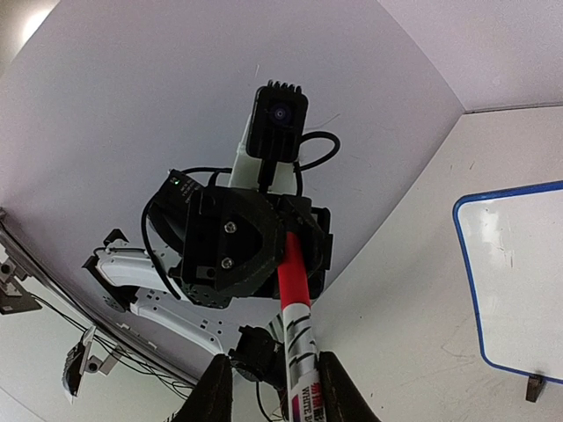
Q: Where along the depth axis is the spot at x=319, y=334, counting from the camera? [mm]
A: The camera is 599 millimetres from the spot at x=319, y=334.
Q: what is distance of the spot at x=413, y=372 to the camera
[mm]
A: That's 363 millimetres.
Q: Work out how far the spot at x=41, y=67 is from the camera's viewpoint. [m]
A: It's 0.499 metres away.
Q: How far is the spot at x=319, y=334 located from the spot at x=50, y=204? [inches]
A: The distance is about 26.3 inches.
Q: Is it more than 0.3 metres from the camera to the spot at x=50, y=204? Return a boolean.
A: true
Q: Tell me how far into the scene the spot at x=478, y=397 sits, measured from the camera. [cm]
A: 25.8 centimetres, roughly.
